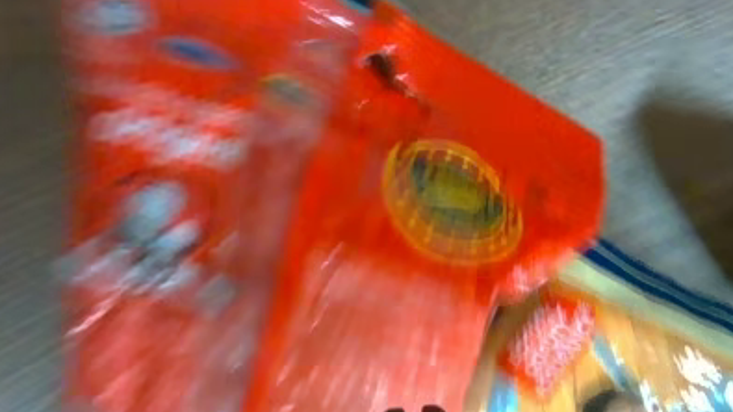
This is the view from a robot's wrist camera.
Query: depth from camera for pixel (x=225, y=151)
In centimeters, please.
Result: It's 12.1 centimetres away.
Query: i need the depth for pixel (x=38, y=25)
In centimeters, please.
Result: Its depth is about 14.5 centimetres.
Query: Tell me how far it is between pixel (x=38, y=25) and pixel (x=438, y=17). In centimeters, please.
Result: Roughly 9.5 centimetres in a straight line.
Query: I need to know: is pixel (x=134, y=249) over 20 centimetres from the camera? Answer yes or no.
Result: no
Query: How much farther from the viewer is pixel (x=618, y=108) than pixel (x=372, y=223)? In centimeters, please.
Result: 4.2 centimetres farther.
